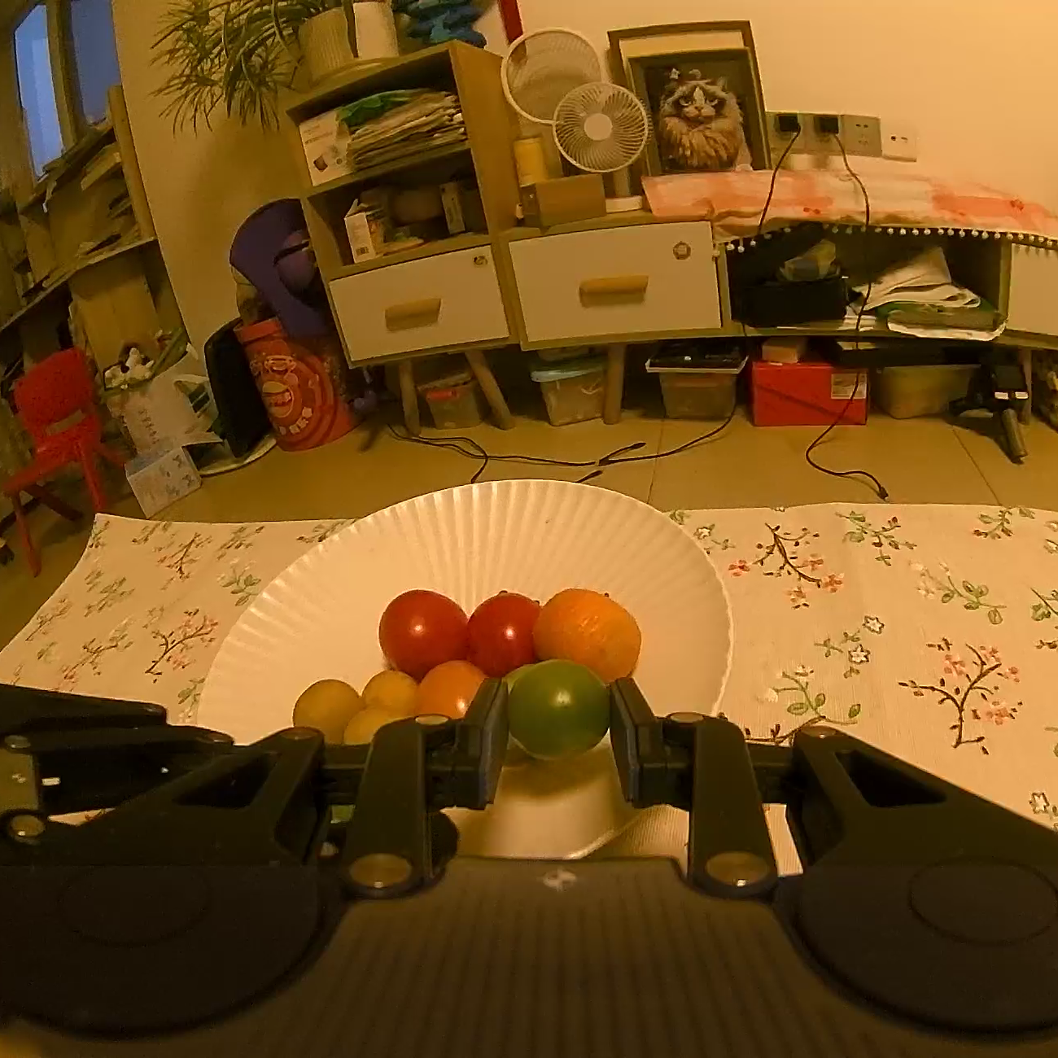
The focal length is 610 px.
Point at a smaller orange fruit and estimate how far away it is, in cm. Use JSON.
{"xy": [587, 630], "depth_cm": 19.5}
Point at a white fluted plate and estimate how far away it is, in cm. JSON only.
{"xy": [532, 538], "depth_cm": 27.9}
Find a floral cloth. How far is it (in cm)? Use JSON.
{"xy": [1016, 652], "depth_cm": 19.5}
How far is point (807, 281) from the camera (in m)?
0.873
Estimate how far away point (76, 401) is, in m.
1.240
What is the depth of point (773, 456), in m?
0.982
